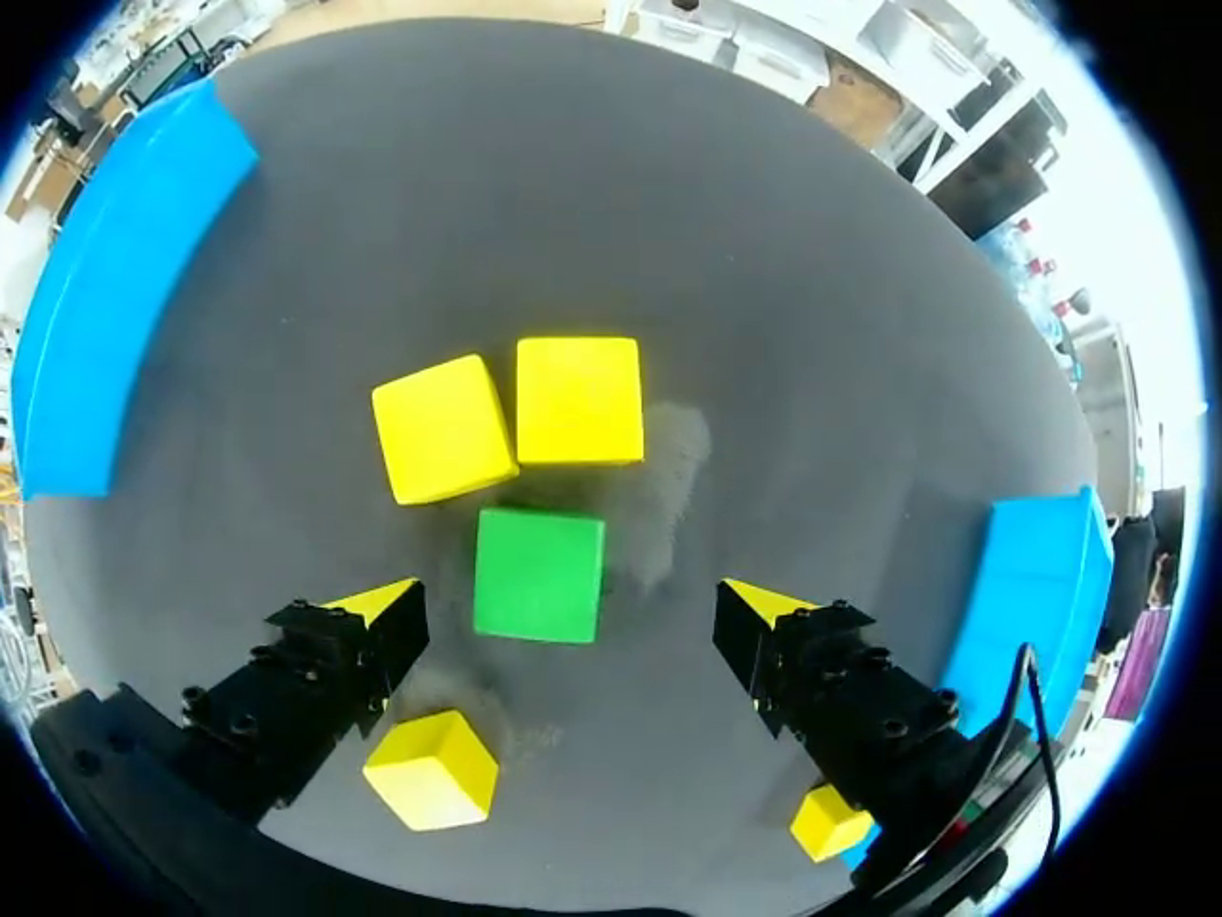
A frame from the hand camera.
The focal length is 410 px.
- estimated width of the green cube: 2.8 cm
